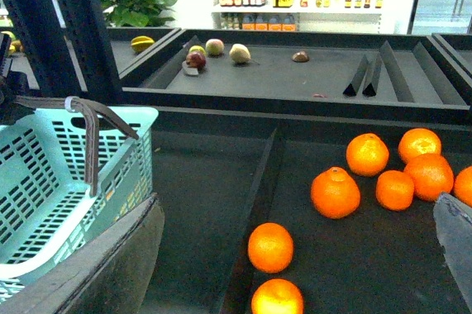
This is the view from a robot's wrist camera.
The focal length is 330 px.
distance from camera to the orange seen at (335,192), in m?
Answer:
0.629 metres.
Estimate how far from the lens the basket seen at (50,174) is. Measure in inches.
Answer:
28.4 inches.
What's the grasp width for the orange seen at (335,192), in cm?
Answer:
9.5 centimetres.
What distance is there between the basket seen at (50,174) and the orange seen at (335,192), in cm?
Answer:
61.8 centimetres.
